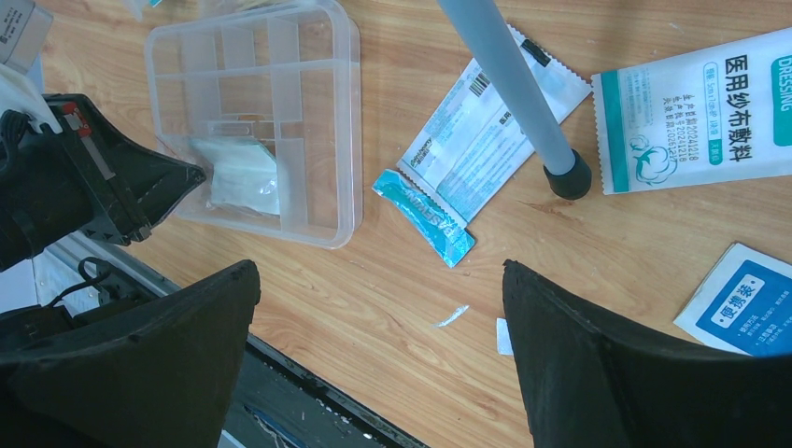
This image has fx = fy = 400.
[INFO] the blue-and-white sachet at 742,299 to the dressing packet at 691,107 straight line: 9 cm.
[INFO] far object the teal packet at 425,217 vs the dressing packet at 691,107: The teal packet.
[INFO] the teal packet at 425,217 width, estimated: 2 cm.
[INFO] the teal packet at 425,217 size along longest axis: 7 cm.
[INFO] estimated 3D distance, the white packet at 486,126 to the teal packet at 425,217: 7 cm.
